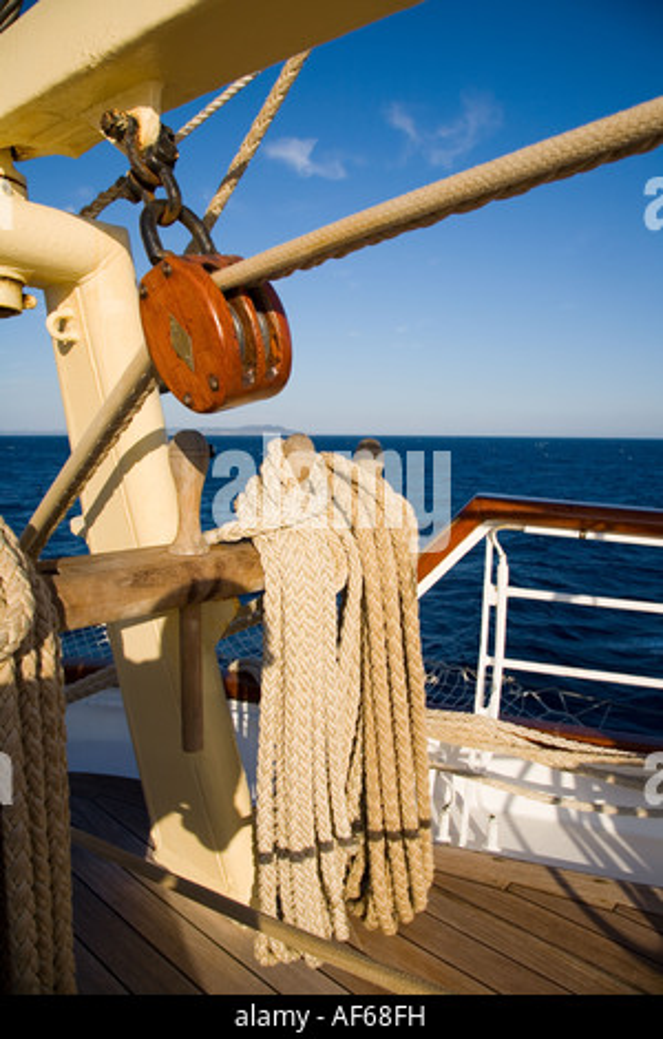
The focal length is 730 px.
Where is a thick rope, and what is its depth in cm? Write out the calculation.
Location: (337, 701)
Opposite edges: (323, 458), (345, 936)
Apparent size = √((345 − 323)² + (936 − 458)²) = 479 px
Actual size ≈ 90.1 cm
Distance from the camera = focal length × actual size ÷ apparent size = 730 × 90.1 ÷ 479 = 137.3 cm
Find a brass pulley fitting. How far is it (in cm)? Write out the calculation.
Location: (188, 295)
Opposite edges: (116, 111), (244, 403)
Apparent size = √((244 − 116)² + (403 − 111)²) = 319 px
Actual size ≈ 41.8 cm
Distance from the camera = focal length × actual size ÷ apparent size = 730 × 41.8 ÷ 319 = 95.7 cm
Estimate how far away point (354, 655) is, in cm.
143.1
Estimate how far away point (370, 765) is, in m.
1.481
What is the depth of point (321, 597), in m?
1.319
